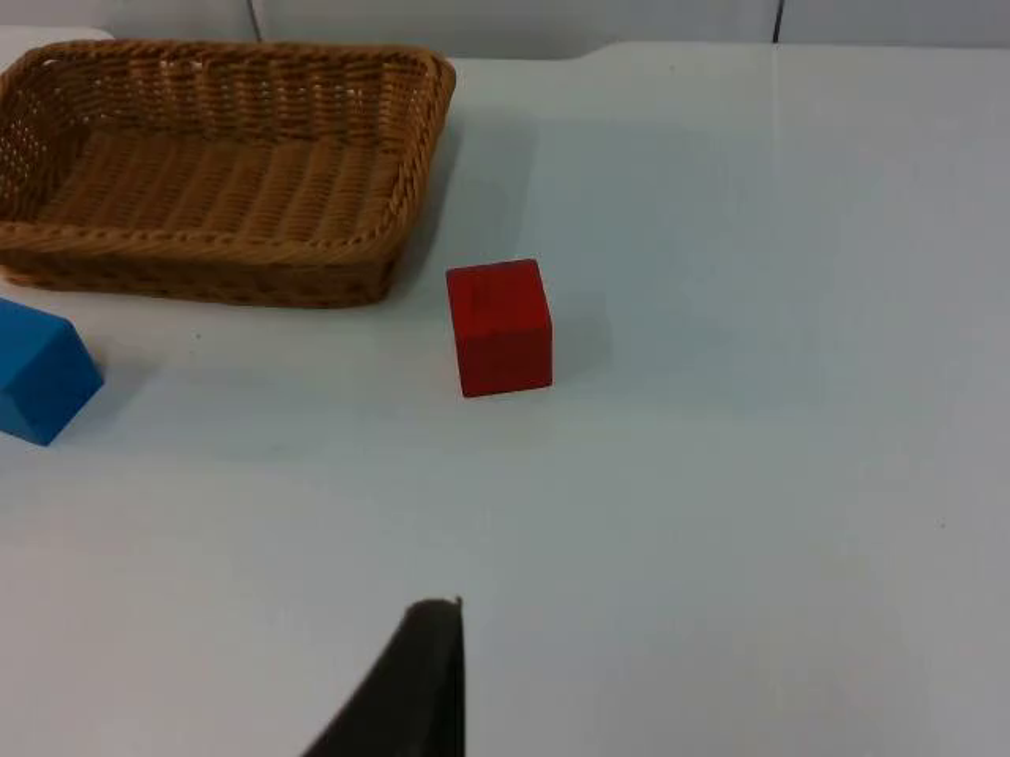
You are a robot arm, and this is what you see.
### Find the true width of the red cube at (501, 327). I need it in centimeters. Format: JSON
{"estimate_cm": 4.8}

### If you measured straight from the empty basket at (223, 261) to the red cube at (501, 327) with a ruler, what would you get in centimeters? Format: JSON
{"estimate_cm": 15.1}

